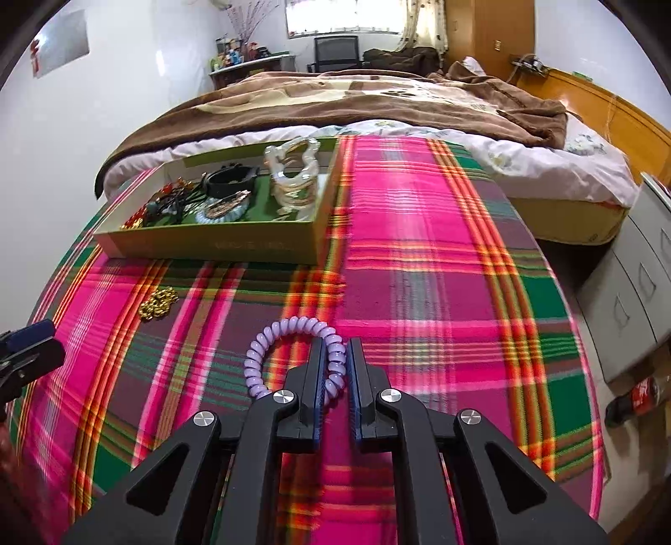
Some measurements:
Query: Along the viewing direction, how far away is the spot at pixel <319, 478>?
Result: About 0.089 m
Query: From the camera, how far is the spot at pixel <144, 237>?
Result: About 0.169 m
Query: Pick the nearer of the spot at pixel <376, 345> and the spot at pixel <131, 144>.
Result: The spot at pixel <376, 345>
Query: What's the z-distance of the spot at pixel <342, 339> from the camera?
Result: About 0.134 m
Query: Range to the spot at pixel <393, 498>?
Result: About 0.081 m
